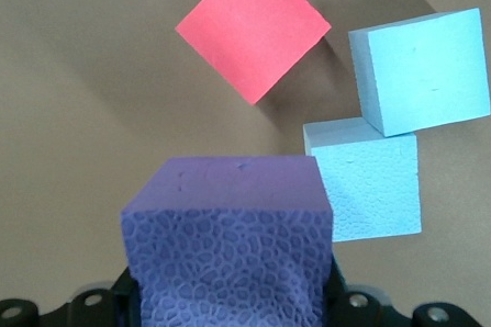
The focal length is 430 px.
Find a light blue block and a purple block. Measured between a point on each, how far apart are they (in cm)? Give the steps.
Light blue block: at (420, 66), depth ≈ 23.1 cm
Purple block: at (227, 234), depth ≈ 12.4 cm
Gap in the image plane ≈ 11.4 cm
Depth gap = 23.1 − 12.4 = 10.7 cm
Total distance = √(gap in the image plane² + depth gap²) = √(11.4² + 10.7²) = 15.6 cm
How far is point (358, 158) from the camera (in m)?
0.24
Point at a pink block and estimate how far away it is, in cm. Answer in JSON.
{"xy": [254, 25], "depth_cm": 23.0}
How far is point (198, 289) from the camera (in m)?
0.13
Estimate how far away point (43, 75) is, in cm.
29.7
